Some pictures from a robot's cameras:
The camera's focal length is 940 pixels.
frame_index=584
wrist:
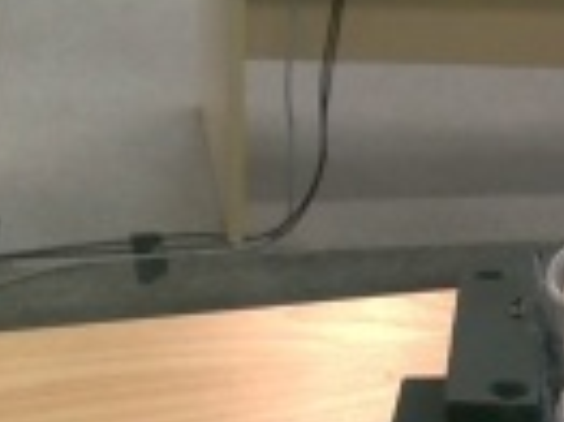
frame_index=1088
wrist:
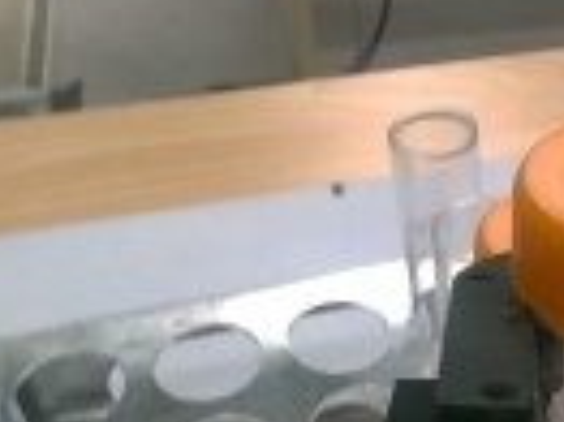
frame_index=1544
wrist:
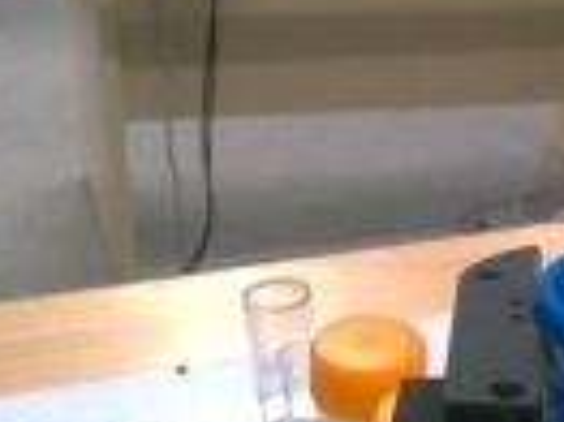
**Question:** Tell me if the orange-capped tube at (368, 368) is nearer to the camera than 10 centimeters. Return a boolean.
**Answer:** false

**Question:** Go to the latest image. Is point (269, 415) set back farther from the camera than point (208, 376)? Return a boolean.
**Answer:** false

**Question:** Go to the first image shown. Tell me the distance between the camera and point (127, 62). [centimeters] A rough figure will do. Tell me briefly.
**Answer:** In camera coordinates, point (127, 62) has a depth of 232 centimeters.

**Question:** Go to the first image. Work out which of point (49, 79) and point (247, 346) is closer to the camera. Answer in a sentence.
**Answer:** When point (49, 79) and point (247, 346) are compared by distance to the camera, the closer is point (247, 346).

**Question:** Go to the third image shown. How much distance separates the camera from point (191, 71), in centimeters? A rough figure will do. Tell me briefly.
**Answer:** The range from the camera to point (191, 71) is 157 centimeters.

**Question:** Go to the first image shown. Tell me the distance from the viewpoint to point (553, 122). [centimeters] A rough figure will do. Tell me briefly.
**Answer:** Point (553, 122) lies at roughly 214 centimeters from the camera.

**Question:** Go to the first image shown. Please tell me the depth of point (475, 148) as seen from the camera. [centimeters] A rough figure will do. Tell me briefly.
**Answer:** The depth of point (475, 148) is 200 centimeters.

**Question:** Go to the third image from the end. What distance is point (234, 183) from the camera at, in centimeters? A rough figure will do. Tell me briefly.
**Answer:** Point (234, 183) sits 164 centimeters from the camera.

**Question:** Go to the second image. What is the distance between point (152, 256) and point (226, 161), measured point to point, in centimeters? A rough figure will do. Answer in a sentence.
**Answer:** A straight line from point (152, 256) to point (226, 161) would be 8 centimeters long.

